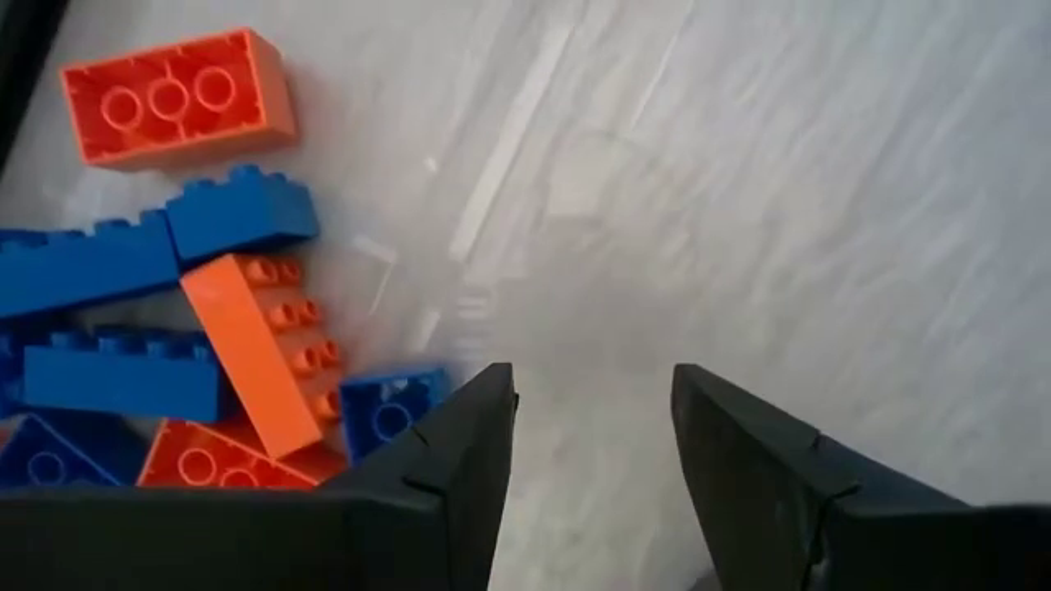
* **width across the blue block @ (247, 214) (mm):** 24
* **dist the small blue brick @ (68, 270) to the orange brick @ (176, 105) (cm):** 6.2
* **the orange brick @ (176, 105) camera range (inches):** 6.7
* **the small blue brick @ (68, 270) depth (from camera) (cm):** 16.4
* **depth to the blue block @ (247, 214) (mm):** 161
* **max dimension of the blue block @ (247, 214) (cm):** 4.4
